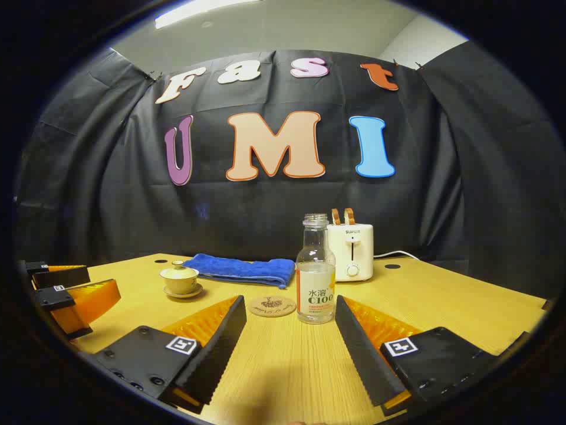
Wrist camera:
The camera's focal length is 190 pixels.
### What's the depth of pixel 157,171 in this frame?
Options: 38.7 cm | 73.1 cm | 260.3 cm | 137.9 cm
73.1 cm

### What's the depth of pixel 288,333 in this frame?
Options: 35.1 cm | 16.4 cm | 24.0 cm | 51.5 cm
24.0 cm

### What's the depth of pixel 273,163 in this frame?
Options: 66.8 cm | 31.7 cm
66.8 cm

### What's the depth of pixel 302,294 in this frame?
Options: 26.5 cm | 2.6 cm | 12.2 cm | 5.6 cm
26.5 cm

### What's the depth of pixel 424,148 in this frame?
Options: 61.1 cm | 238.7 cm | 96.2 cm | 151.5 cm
61.1 cm

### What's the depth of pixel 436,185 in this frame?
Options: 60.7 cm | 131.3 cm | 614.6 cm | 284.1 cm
60.7 cm

